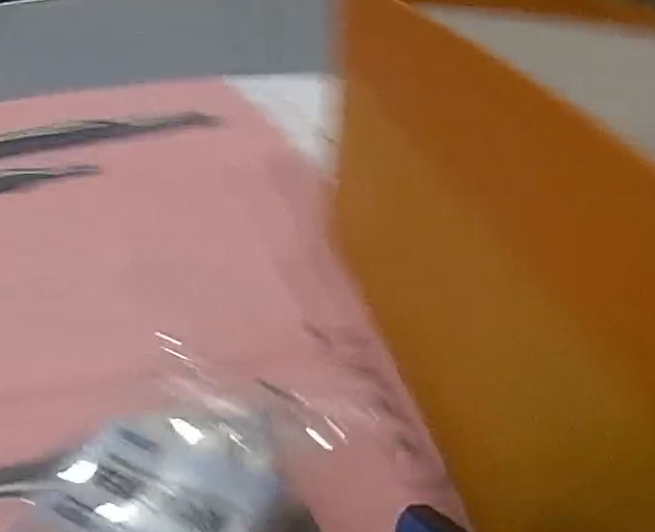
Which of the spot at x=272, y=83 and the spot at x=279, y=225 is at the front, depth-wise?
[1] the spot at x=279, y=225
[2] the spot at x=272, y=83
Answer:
1
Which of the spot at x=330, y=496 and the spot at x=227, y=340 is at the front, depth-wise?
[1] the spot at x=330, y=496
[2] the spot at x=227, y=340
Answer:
1
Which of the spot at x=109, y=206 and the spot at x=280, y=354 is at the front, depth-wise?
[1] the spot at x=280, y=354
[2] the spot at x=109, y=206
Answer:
1
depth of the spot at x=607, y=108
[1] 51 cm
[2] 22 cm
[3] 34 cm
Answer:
3
